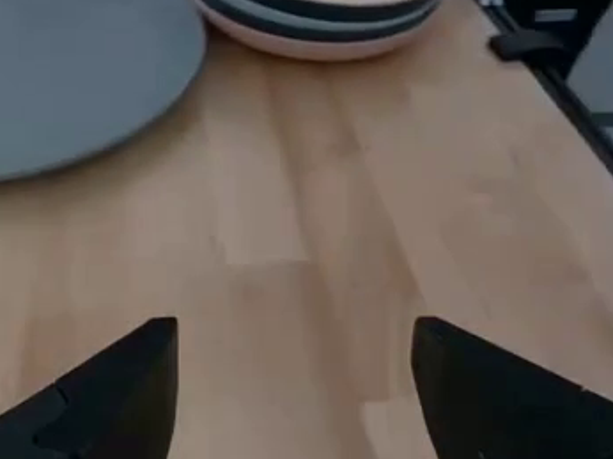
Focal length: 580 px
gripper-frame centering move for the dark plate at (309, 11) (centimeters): 2.3 right / 7.3 up
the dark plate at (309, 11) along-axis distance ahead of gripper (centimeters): 30.3
